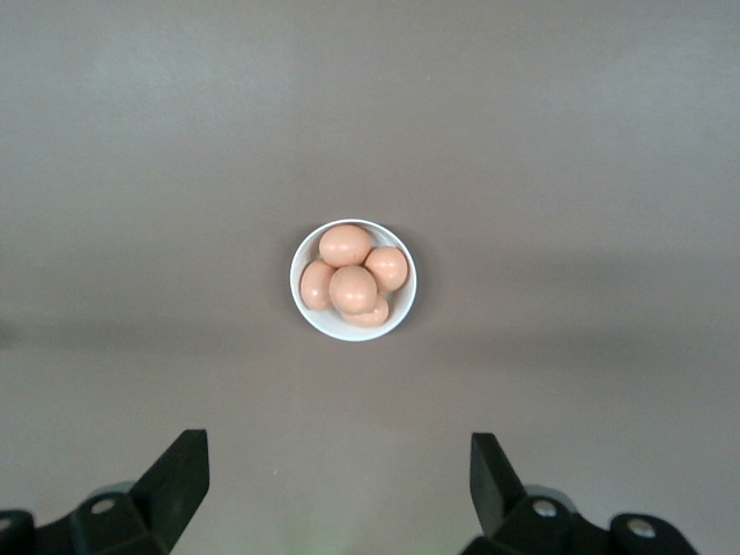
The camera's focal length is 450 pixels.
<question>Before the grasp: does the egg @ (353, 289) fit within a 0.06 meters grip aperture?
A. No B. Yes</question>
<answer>B</answer>
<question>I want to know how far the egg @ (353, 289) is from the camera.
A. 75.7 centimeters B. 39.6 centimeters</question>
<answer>B</answer>
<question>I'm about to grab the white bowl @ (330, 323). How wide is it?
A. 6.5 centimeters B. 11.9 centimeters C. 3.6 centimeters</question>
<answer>B</answer>
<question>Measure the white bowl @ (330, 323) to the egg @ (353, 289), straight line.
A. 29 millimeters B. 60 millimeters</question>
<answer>B</answer>
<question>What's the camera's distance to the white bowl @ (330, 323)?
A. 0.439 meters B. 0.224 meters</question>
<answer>A</answer>
